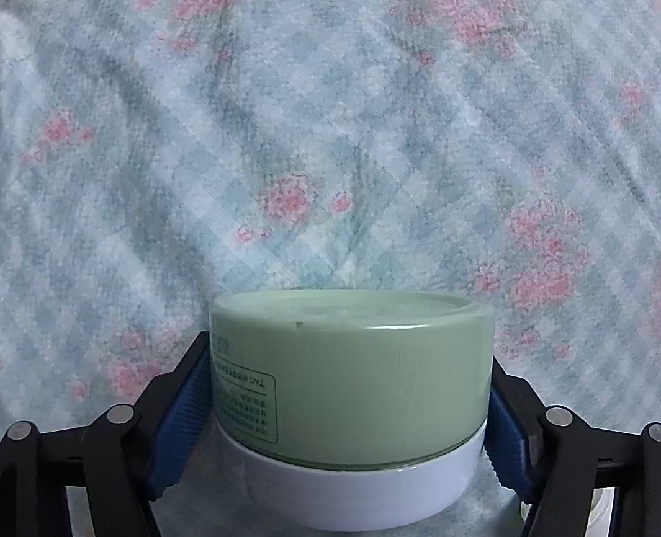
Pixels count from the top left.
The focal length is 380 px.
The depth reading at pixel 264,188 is 12 centimetres.
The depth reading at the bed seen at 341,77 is 11 centimetres.
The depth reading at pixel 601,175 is 12 centimetres.
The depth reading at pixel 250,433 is 8 centimetres.
